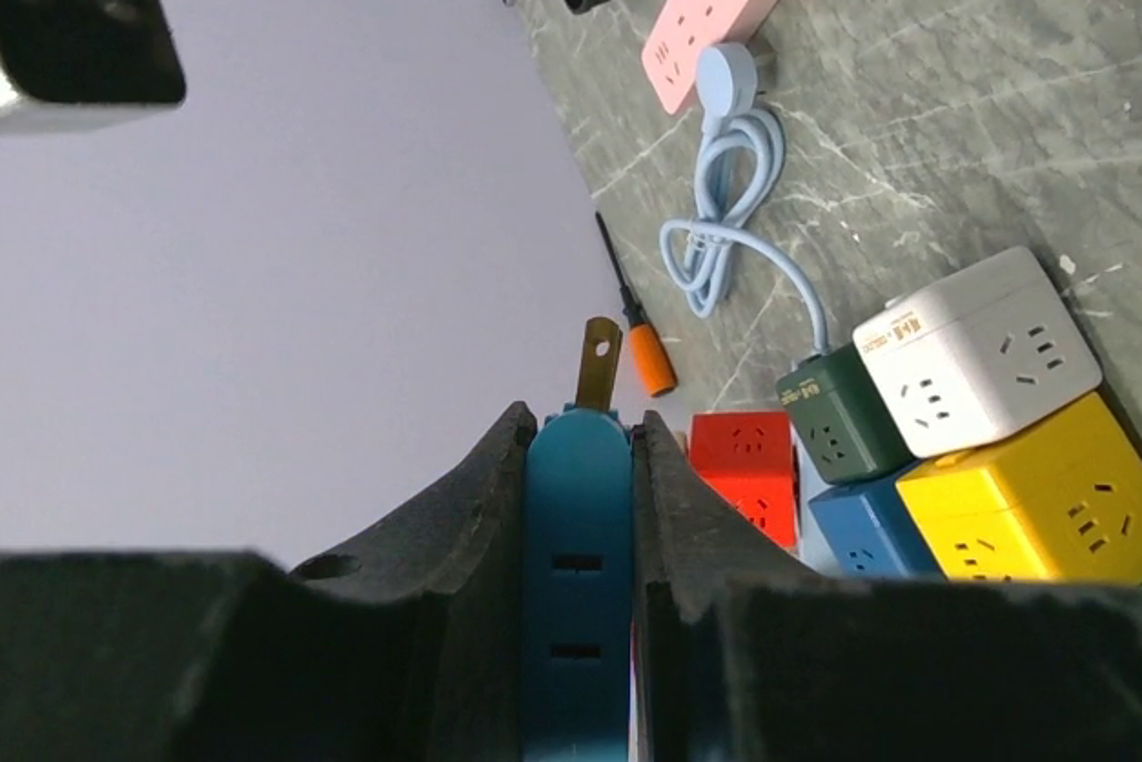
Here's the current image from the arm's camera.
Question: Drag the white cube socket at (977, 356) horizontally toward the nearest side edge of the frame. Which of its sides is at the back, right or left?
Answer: Left.

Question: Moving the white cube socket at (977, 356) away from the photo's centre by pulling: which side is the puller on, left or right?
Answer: Right.

